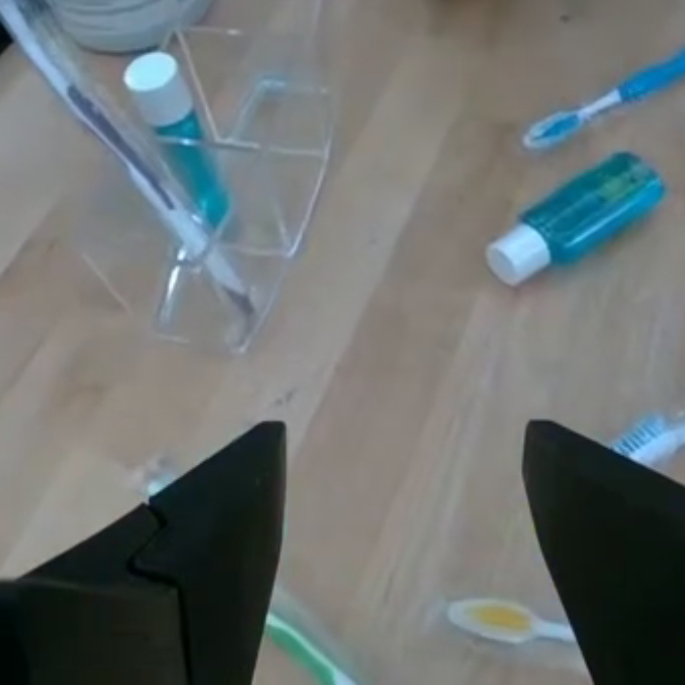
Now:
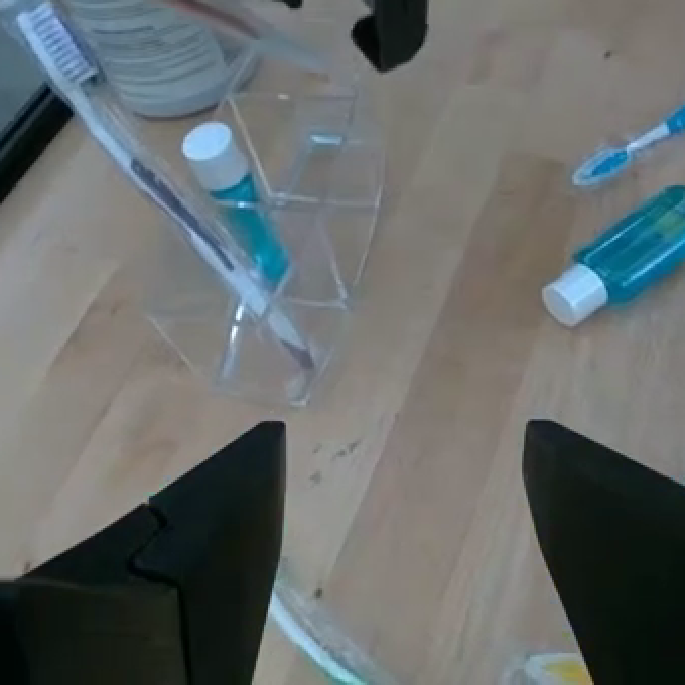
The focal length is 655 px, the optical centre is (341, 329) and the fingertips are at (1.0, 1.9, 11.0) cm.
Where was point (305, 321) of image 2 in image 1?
[246, 267]
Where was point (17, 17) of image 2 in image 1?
out of view
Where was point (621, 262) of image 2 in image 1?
[565, 225]
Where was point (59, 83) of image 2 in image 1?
out of view
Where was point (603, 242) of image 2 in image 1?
[549, 204]
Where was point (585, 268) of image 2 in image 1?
[529, 229]
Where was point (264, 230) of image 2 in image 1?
[208, 170]
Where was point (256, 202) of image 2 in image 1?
[201, 140]
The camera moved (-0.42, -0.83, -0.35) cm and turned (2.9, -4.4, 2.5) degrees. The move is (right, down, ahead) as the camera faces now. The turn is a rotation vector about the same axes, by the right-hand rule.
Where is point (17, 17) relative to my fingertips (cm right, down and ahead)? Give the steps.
Same point in image 1: out of view, so can't triangulate
Estimated depth: about 23.8 cm
Right of the camera: about -11.9 cm
Down from the camera: about -11.5 cm
From the fingertips = (right, down, depth) - fingertips = (-11.9, -11.5, 23.8) - (1.0, 1.9, 11.0) = (-12.9, -13.4, 12.8) cm
Between the fingers? no
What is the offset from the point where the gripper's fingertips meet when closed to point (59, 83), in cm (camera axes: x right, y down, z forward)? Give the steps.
Same point in image 1: out of view, so can't triangulate
Estimated depth: about 25.0 cm
Right of the camera: about -10.9 cm
Down from the camera: about -9.5 cm
From the fingertips = (right, down, depth) - fingertips = (-10.9, -9.5, 25.0) - (1.0, 1.9, 11.0) = (-11.9, -11.4, 14.0) cm
Between the fingers? no
